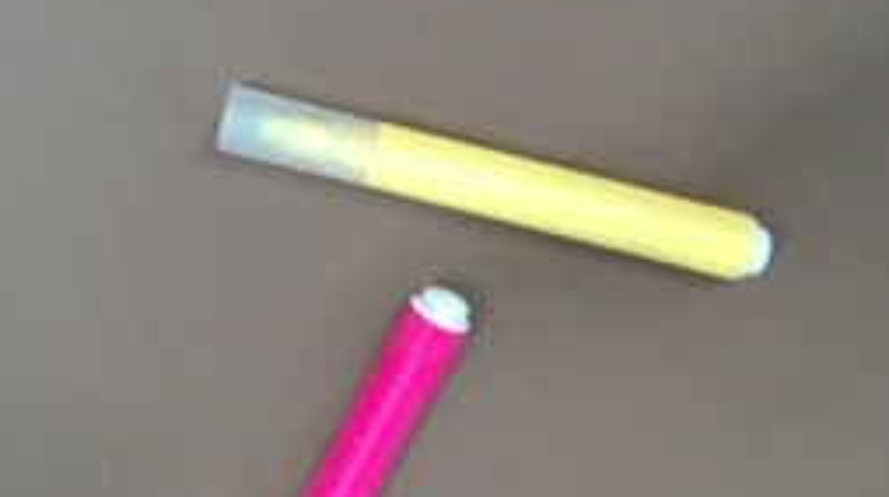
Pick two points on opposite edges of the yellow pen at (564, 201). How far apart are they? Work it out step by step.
Physical size ≈ 13.4 cm
Edges: (222, 116), (768, 253)
Apparent size = sqrt((768 - 222)^2 + (253 - 116)^2) = 563 px
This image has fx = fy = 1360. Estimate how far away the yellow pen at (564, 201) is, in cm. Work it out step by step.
Depth = focal length * physical size / apparent size = 1360 * 13.4 / 563 = 32.4 cm
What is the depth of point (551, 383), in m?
0.341
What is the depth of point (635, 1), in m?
0.318
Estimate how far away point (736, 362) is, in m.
0.343
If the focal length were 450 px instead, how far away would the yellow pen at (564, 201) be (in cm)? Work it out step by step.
Depth = focal length * physical size / apparent size = 450 * 13.4 / 563 = 10.7 cm
